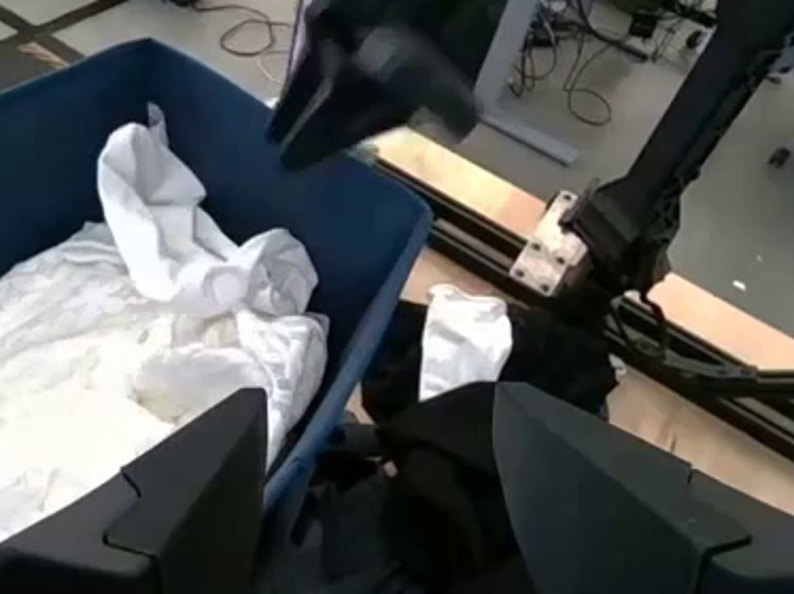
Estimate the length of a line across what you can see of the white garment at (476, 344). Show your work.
Actual size: about 7.8 cm
Endpoints: (424, 341), (511, 347)
Apparent size = sqrt((511 - 424)^2 + (347 - 341)^2) = 87 px
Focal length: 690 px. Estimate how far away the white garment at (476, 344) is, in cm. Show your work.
Distance from the camera = focal length * actual size / apparent size = 690 * 7.8 / 87 = 61.9 cm
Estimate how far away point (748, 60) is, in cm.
49.6
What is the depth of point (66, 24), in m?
2.375
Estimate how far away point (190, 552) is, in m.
0.066
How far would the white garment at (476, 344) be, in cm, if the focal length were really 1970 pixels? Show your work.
Distance from the camera = focal length * actual size / apparent size = 1970 * 7.8 / 87 = 176.6 cm
